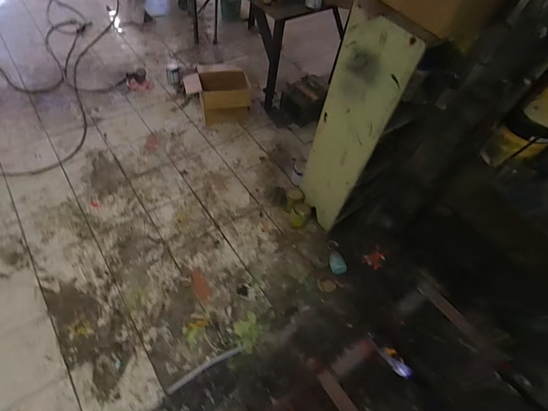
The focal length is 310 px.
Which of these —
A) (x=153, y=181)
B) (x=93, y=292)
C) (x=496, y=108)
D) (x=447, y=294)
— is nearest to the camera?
(x=496, y=108)

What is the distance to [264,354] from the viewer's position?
1.441 metres

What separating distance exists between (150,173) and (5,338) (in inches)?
46.85

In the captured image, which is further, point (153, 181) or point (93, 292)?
point (153, 181)

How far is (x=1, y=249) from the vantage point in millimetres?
1619

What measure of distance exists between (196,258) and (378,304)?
1.027 m

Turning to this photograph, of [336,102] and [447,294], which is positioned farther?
[447,294]

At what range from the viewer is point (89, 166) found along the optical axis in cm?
209.3

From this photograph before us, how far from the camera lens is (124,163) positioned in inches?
84.27

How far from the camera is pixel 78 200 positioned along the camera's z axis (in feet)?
6.211

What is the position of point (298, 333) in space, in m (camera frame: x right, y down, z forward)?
(0.122, 0.634, 1.516)

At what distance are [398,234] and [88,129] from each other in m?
2.332

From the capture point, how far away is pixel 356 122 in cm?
138.8

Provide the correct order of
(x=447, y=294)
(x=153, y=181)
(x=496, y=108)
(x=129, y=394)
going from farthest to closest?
(x=153, y=181) > (x=447, y=294) > (x=129, y=394) > (x=496, y=108)

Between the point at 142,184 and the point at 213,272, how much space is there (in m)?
0.820

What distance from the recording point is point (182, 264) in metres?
1.687

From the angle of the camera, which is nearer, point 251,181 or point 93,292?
point 93,292

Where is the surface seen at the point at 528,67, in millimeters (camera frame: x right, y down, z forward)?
(824, -446, 1057)

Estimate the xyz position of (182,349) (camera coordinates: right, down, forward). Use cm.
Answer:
(-43.6, 68.0, 141.5)

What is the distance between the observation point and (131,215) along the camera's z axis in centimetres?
185.4

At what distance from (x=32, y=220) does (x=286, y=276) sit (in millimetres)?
1538

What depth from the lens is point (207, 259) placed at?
1.726m

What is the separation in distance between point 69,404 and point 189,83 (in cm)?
216.4
